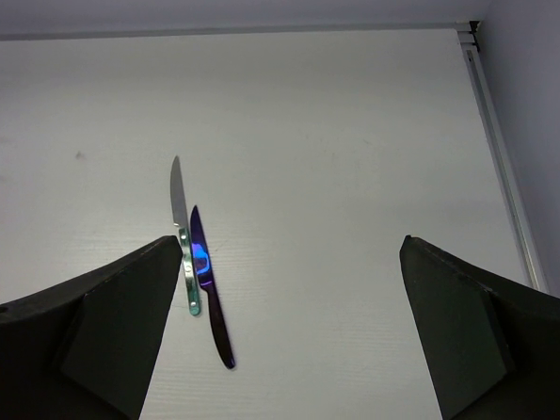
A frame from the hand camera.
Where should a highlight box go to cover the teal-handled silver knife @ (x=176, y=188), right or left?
Left.
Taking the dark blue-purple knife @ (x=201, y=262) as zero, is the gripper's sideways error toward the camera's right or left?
Right.
